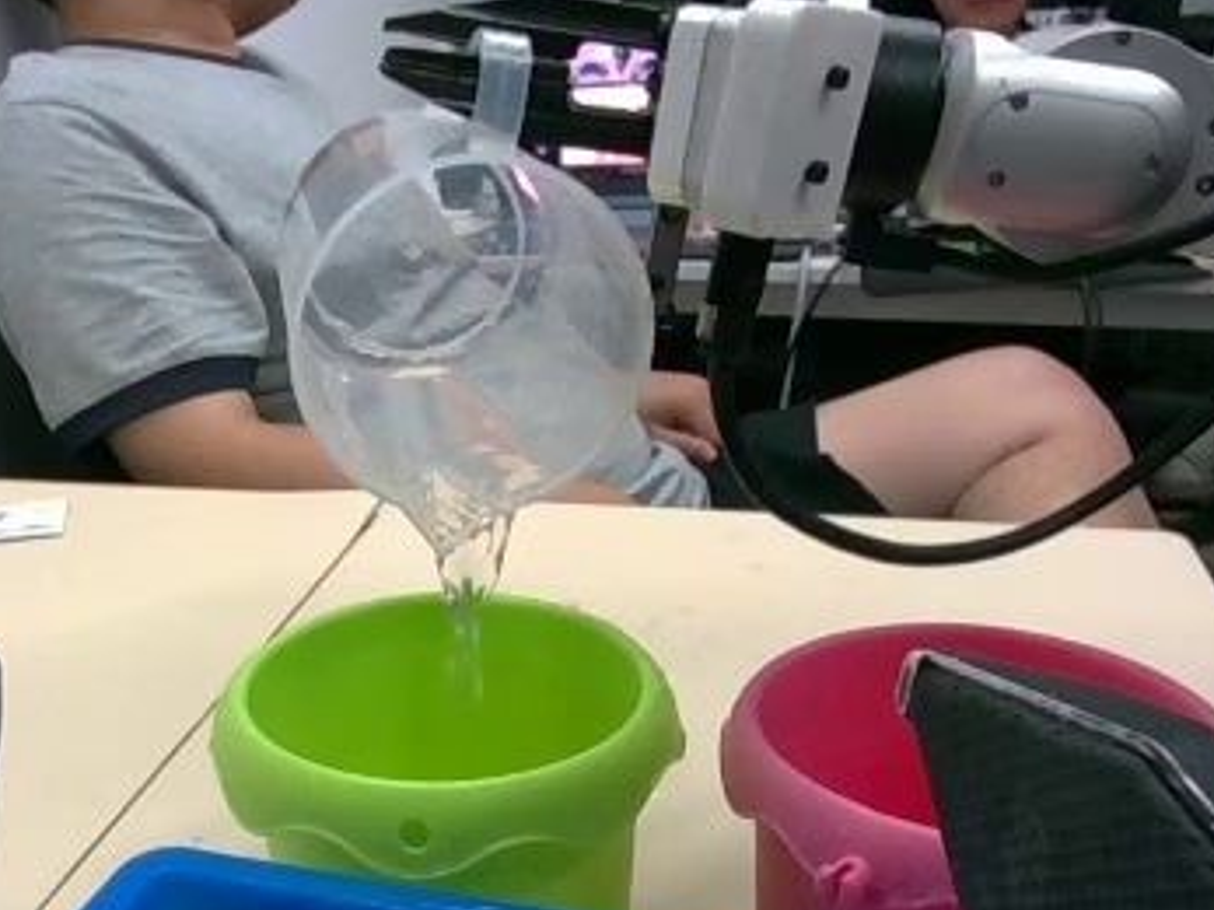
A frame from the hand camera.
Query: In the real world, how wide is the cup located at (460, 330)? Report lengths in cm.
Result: 9.7
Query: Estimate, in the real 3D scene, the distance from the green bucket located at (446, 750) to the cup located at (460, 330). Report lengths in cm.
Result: 12.7
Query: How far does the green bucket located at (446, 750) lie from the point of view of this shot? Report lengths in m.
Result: 0.408
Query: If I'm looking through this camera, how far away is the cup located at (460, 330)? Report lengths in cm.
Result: 35.1
